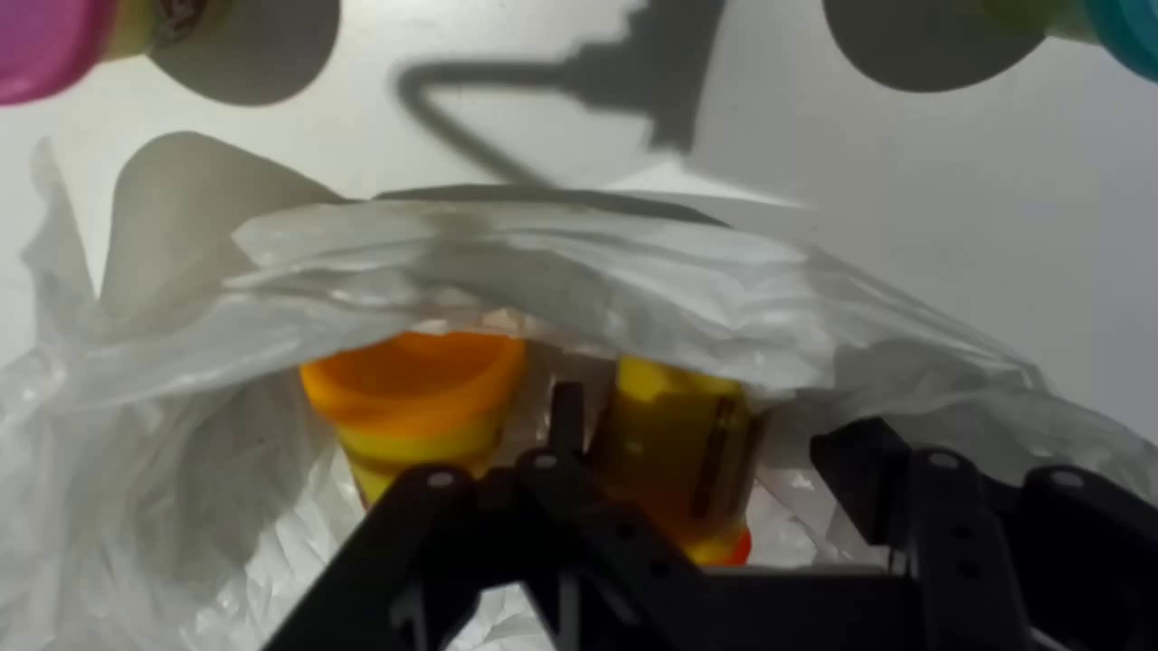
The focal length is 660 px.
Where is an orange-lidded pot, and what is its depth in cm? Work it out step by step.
Pixel: (412, 394)
Edges: (337, 432), (517, 384)
Span in pixels = √((517 - 337)² + (432 - 384)²) = 186 px
Actual span ≈ 4.2 cm
Depth = focal length × actual span / span in pixels = 660 × 4.2 / 186 = 14.9 cm
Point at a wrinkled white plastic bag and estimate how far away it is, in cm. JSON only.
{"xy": [697, 292], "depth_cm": 15.4}
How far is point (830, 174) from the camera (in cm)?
15.8
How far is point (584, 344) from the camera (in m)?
0.17
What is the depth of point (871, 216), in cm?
16.3
